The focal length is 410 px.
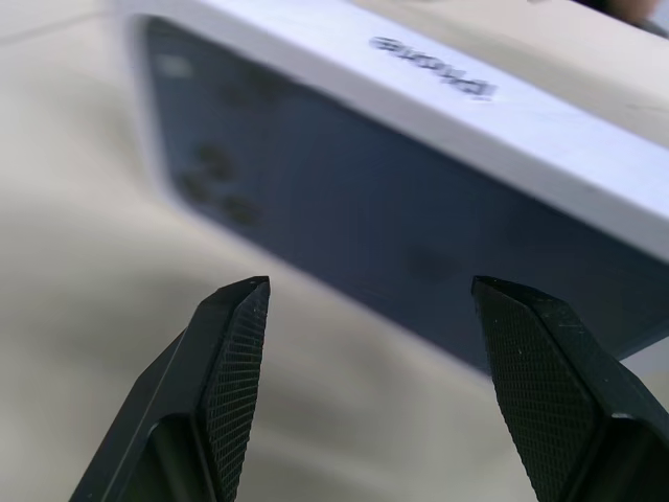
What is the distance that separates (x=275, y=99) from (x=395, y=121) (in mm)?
30

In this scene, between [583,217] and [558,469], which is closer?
[558,469]

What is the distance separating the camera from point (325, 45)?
0.092m

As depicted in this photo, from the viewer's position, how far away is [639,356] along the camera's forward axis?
0.335 ft

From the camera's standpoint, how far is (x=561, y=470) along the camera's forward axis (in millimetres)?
64

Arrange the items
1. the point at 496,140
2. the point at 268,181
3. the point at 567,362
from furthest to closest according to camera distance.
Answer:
the point at 268,181 → the point at 496,140 → the point at 567,362

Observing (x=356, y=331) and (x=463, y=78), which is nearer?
(x=463, y=78)

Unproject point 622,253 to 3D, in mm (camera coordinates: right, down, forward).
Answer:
(62, 0, 89)

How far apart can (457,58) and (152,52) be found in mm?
78

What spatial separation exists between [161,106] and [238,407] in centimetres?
9.2

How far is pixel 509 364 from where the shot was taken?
82mm

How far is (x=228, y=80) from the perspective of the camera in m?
0.102

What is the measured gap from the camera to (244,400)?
0.259 ft

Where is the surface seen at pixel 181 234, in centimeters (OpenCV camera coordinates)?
(-5.4, -0.7, 14.7)

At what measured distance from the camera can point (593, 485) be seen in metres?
0.061

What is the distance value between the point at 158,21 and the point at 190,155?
0.140 ft

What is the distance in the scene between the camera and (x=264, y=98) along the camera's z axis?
4.00 inches

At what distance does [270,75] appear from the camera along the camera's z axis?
97 mm

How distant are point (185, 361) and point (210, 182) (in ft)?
0.286

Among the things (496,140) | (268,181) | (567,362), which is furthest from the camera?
(268,181)

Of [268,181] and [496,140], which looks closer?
[496,140]

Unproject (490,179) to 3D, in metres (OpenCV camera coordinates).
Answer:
(0.034, -0.016, 0.091)
